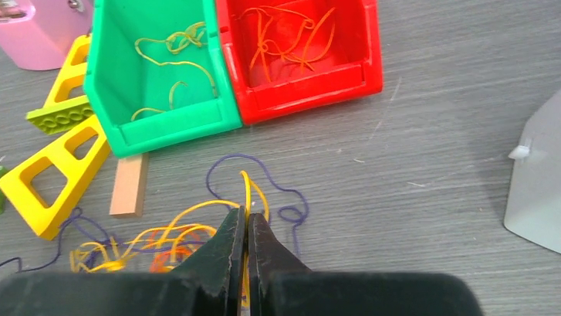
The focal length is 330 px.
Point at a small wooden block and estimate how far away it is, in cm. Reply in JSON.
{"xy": [126, 205], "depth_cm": 29.6}
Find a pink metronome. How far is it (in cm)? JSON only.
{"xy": [35, 25], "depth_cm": 37.7}
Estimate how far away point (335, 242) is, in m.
0.255
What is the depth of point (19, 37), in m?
0.391
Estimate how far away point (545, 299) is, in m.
0.210
